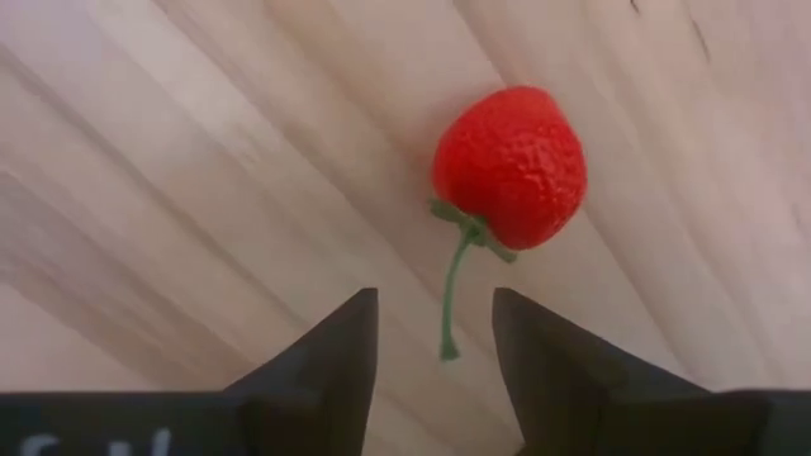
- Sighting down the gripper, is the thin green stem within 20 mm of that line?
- nope
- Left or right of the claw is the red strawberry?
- right
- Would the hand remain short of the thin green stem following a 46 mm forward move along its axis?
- nope
